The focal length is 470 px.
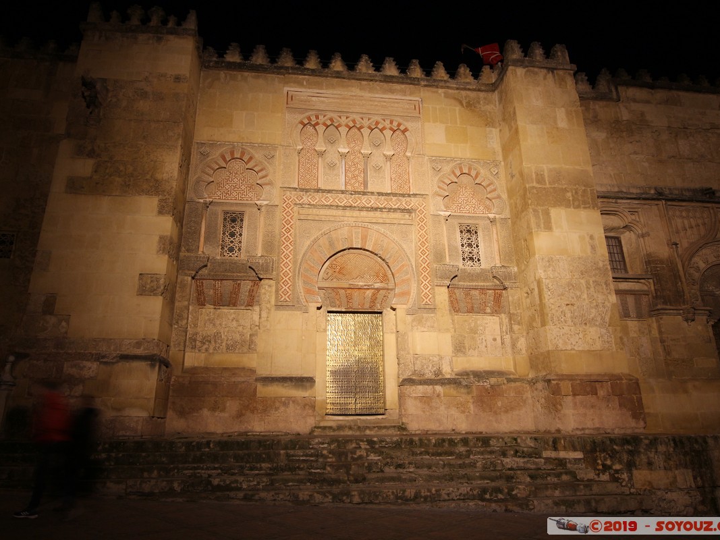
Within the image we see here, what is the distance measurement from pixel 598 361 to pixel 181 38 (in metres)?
8.57

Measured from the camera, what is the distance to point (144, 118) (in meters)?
7.42

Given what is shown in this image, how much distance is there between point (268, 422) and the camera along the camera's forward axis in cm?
690

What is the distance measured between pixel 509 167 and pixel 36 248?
826 cm

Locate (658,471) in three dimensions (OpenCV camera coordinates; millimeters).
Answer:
(3819, 2575, 6048)

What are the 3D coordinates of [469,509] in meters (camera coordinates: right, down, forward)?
(1.11, 2.43, 4.76)

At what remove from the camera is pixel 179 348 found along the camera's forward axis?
23.3 ft

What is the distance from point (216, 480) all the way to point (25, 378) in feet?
10.2

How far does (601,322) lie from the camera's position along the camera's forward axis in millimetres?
7371

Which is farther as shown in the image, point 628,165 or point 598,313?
point 628,165

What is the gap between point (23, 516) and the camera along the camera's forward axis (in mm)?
3676

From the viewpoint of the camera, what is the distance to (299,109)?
8.67m

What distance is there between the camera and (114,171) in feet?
23.2

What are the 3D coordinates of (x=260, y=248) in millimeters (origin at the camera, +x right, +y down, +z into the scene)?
(-1658, -355, 7751)

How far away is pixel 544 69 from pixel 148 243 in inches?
301

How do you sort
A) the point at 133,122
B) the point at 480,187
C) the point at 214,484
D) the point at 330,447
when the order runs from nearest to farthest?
the point at 214,484 → the point at 330,447 → the point at 133,122 → the point at 480,187

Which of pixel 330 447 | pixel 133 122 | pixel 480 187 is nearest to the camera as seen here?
pixel 330 447

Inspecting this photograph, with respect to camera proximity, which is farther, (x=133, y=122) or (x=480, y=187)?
(x=480, y=187)

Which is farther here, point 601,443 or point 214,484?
point 601,443

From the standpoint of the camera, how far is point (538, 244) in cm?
769

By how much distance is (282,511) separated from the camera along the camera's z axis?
14.1 ft

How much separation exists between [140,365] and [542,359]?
19.3 feet

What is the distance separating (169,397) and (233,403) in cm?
95
